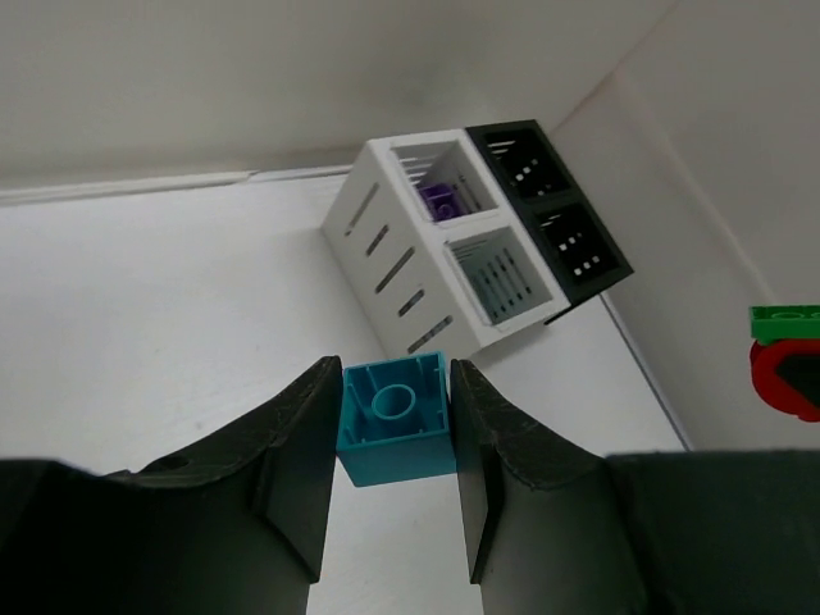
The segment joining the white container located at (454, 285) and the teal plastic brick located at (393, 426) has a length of twenty-four centimetres.
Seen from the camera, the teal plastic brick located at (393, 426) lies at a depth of fourteen centimetres.
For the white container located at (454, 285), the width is sixteen centimetres.
